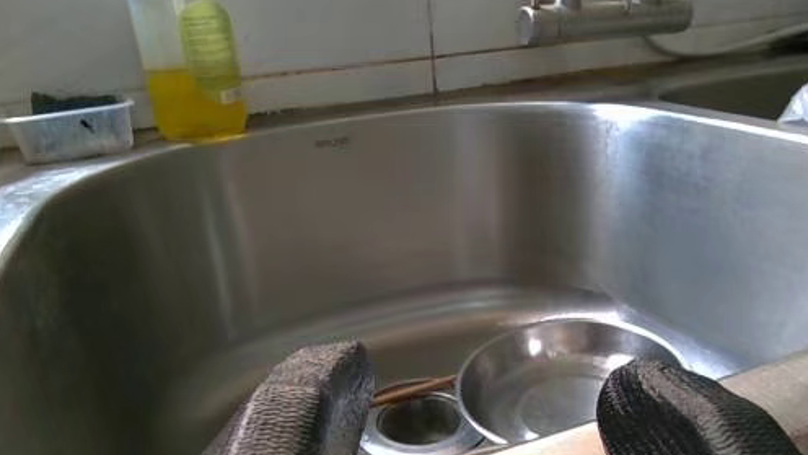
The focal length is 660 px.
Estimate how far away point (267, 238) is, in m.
0.55
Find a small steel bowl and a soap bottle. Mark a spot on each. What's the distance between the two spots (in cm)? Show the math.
Small steel bowl: at (528, 387), depth ≈ 53.6 cm
Soap bottle: at (181, 23), depth ≈ 48.0 cm
Difference in the image plane ≈ 37.6 cm
Depth difference = 53.6 - 48.0 = 5.6 cm
Straight-line distance = √(difference in the image plane² + depth difference²) = √(37.6² + 5.6²) = 38.0 cm
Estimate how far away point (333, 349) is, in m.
0.10
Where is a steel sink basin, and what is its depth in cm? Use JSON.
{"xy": [667, 203], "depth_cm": 51.8}
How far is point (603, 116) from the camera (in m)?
0.55
